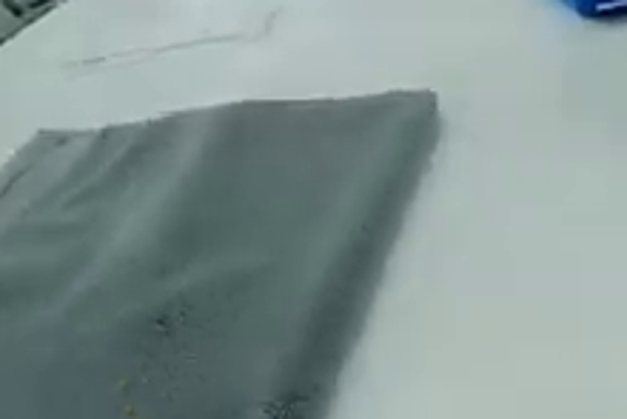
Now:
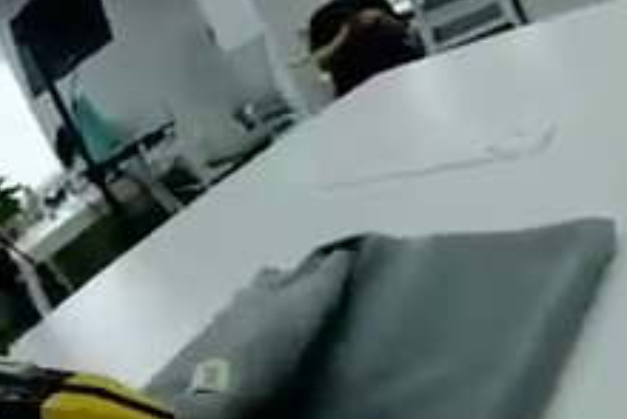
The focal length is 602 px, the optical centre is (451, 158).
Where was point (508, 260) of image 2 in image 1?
[204, 127]
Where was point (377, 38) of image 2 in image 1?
out of view
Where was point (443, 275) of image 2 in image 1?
[144, 140]
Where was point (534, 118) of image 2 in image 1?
[267, 0]
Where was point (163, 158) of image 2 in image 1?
out of view
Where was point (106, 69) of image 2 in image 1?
out of view
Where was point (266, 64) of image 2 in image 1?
out of view
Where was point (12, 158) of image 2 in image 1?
out of view
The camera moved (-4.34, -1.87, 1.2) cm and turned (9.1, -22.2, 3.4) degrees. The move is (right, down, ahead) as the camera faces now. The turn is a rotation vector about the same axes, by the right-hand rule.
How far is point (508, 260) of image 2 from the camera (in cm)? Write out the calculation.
Match in image 1: (204, 127)
Lens distortion: too large to triangulate
Estimated depth ≈ 36.0 cm
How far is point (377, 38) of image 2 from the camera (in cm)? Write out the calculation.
Match in image 1: out of view, so can't triangulate
Estimated depth ≈ 287.5 cm
